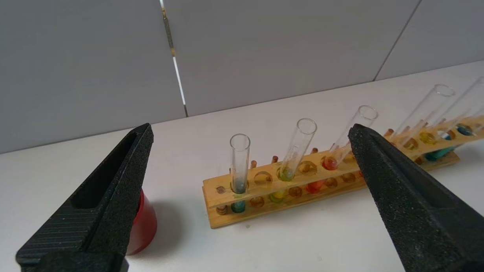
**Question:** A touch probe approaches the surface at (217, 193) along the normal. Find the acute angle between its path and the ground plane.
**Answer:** 89°

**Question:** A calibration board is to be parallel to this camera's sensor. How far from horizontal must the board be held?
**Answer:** 38°

